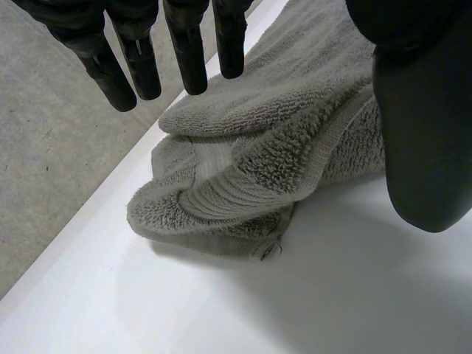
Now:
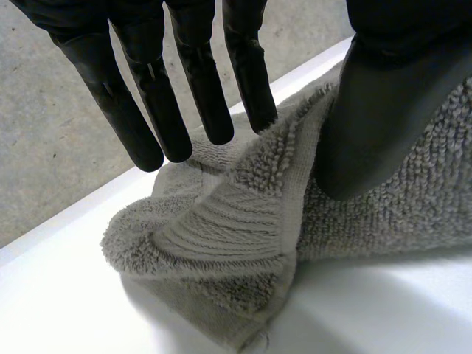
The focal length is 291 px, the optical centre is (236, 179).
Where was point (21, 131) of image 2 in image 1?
[7, 155]
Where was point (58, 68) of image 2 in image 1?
[19, 83]
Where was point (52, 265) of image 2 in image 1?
[89, 260]
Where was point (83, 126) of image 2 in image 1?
[64, 133]
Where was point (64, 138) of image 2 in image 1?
[50, 149]
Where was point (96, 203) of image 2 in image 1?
[103, 200]
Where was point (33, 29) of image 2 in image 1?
out of view
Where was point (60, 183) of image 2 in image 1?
[61, 192]
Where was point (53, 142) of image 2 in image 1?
[41, 157]
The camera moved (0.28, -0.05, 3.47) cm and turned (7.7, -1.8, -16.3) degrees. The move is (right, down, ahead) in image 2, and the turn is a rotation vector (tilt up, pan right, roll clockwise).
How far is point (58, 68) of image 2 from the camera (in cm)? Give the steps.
In image 1: (19, 83)
Lens distortion: small
Corrected for the turn = (19, 83) rotated by (-7.7, 1.8, 16.3) degrees = (70, 75)
Parallax in x = 70 - 58 = 12 px
Pixels from centre = 70 - 236 = -166 px
Depth = (focal length · move right - pixels from centre · move ahead) / parallax = (291 · 0.28 - (-166) · 3.47) / 12 = (81.48 - (-576.02)) / 12 = 657.5 / 12 = 54.8 cm
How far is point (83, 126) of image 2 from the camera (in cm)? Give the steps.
In image 1: (64, 133)
Lens distortion: small
Corrected for the turn = (64, 133) rotated by (-7.7, 1.8, 16.3) degrees = (93, 129)
Parallax in x = 93 - 83 = 10 px
Pixels from centre = 93 - 236 = -143 px
Depth = (focal length · move right - pixels from centre · move ahead) / parallax = (291 · 0.28 - (-143) · 3.47) / 10 = (81.48 - (-496.21)) / 10 = 577.69 / 10 = 57.8 cm
